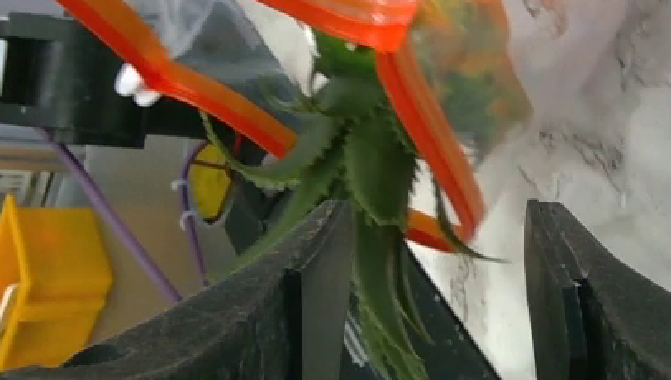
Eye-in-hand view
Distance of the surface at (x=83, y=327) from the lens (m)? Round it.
About 0.76 meters from the camera.
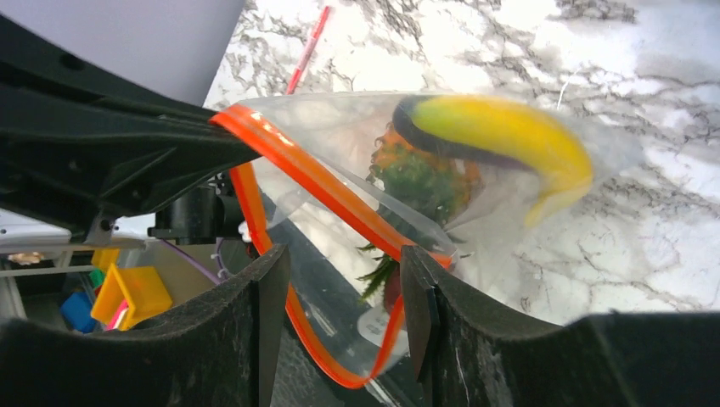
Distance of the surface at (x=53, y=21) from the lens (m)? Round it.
About 0.51 meters from the camera.
